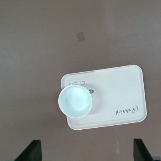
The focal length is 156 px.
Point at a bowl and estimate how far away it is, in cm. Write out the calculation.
Location: (75, 101)
Edge pixels: (58, 101), (92, 101)
Size in the image = 92 − 58 = 34 px
Real size ≈ 11.9 cm
Distance = focal length × real size / size in the image = 156 × 11.9 / 34 = 54.6 cm
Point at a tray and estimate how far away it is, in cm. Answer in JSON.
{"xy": [121, 93], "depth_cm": 58.8}
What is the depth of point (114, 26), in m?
0.559
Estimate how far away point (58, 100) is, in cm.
54.6
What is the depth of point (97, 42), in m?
0.568
